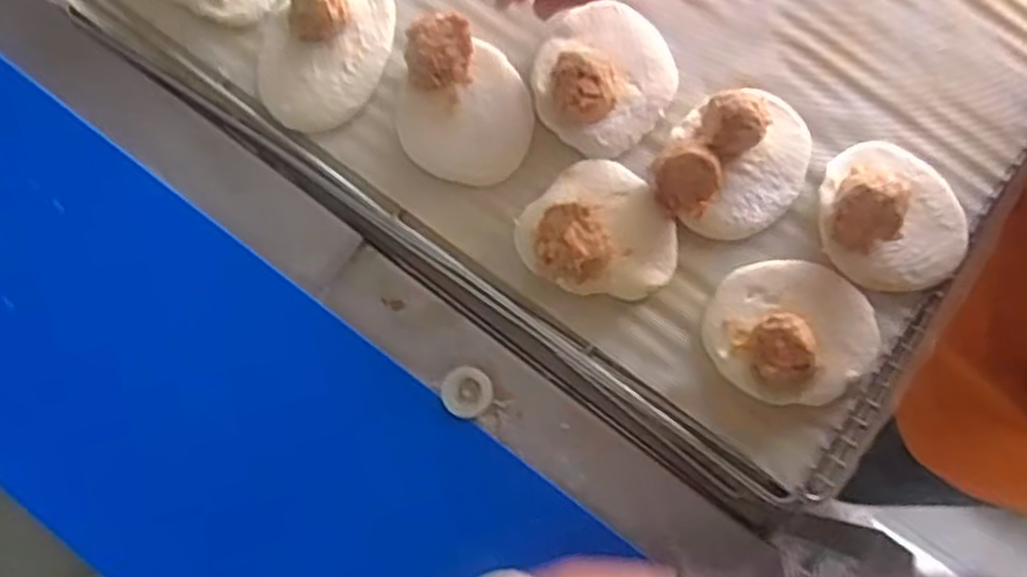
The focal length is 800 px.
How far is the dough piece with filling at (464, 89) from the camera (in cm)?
50.2
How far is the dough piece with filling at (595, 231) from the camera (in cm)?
48.3
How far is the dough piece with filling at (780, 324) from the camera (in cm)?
47.4
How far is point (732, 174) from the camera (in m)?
0.474
